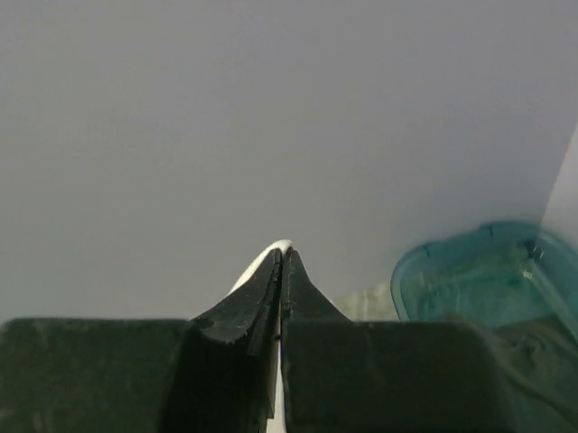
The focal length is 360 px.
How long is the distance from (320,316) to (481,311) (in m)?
0.567

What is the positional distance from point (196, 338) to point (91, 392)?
10mm

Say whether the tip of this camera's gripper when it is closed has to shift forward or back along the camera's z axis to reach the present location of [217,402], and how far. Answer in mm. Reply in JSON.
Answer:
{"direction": "back", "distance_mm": 103}

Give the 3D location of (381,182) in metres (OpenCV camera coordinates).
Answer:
(0.108, -0.041, 0.449)

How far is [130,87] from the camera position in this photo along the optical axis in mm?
318

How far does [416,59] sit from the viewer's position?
1.105ft

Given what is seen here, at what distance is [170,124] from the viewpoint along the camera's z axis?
35.1cm

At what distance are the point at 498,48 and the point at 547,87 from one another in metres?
0.090

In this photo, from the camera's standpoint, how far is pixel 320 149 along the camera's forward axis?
15.70 inches

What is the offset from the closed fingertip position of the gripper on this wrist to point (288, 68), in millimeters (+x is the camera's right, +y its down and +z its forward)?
(-2, -154, 177)

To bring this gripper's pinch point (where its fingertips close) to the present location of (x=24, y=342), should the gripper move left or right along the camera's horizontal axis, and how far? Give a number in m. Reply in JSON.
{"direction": "left", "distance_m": 0.020}

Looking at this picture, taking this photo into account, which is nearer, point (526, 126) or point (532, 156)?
point (526, 126)

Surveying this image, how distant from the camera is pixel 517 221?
553 millimetres

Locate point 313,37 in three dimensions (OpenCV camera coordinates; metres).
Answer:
(0.015, -0.155, 0.309)

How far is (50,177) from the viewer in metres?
0.376

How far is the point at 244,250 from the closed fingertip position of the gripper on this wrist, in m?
0.368

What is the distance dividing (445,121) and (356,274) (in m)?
0.295

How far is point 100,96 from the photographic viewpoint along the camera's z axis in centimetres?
32.0

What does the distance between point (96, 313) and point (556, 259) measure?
712 millimetres

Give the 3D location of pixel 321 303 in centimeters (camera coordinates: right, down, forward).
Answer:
(0.6, 2.2, 8.9)

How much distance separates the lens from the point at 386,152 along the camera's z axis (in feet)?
1.363

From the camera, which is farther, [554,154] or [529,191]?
[529,191]

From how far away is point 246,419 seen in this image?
6.5 cm

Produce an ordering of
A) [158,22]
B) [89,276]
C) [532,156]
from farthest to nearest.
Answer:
[89,276] > [532,156] > [158,22]

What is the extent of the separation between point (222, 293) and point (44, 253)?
25.3 centimetres

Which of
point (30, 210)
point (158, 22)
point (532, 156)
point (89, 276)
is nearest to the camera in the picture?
point (158, 22)

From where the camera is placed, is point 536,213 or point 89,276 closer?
point 89,276
